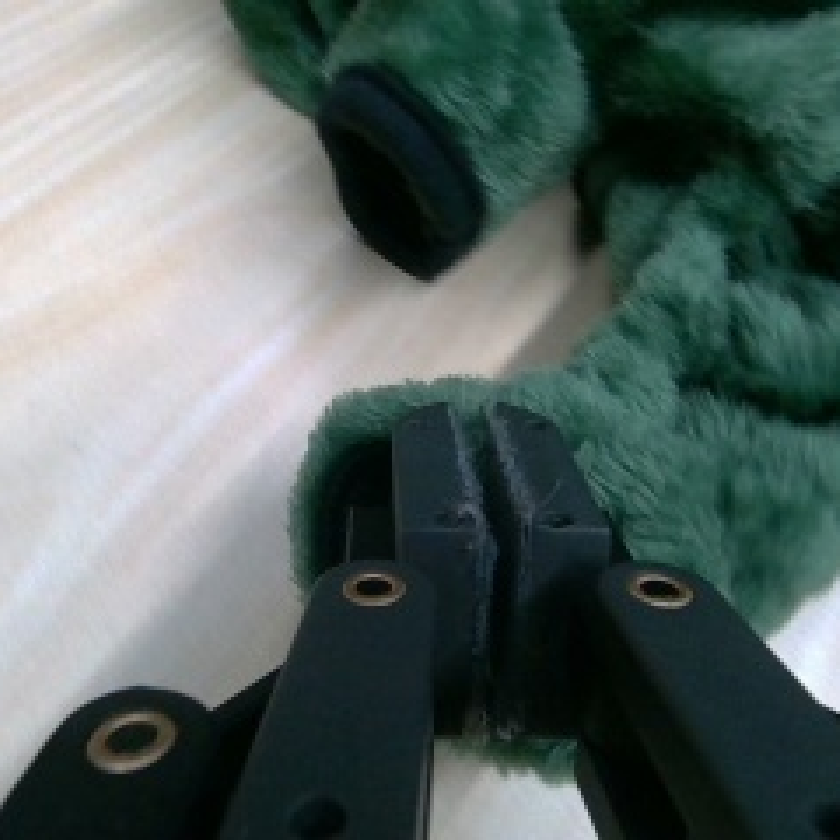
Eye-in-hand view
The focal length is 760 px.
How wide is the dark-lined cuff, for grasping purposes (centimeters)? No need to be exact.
4 cm
